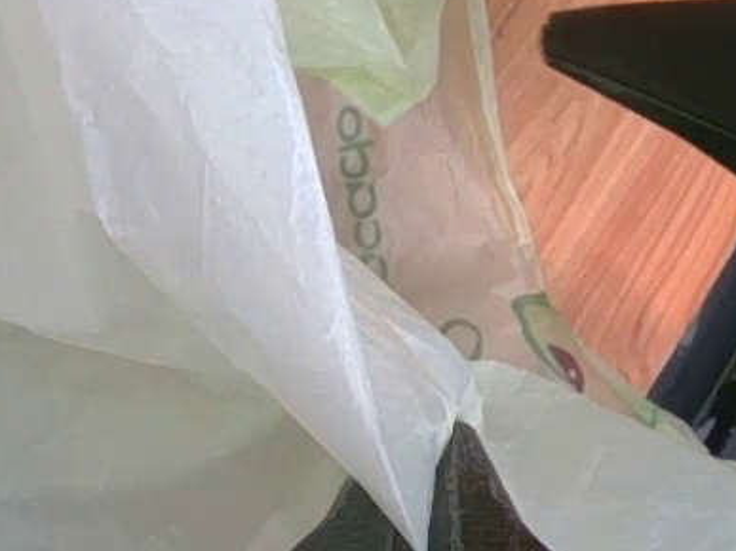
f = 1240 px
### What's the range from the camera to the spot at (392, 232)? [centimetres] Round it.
about 35 cm

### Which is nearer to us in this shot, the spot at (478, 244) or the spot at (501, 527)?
the spot at (501, 527)

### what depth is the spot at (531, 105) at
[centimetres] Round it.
about 37 cm

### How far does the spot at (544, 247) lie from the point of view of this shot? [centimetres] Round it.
about 38 cm

